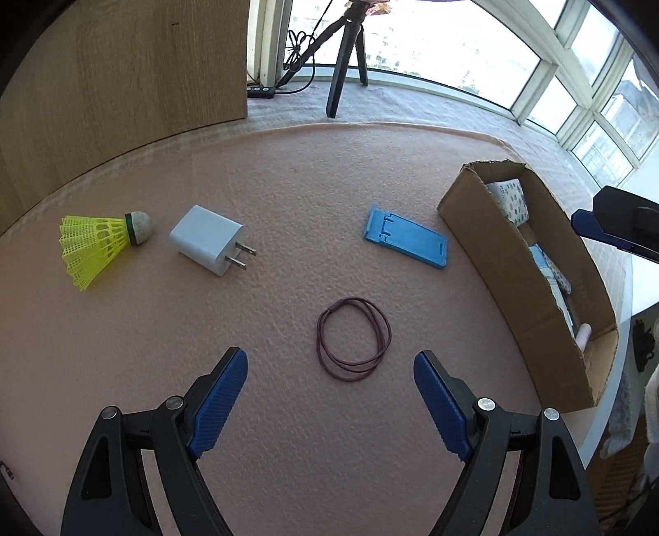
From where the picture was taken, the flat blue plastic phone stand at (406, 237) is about 211 mm away.
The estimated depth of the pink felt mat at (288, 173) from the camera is 228 mm.
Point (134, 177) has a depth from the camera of 199 mm.
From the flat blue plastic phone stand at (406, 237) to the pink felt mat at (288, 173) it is 126 mm.
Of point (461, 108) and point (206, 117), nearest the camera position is point (206, 117).
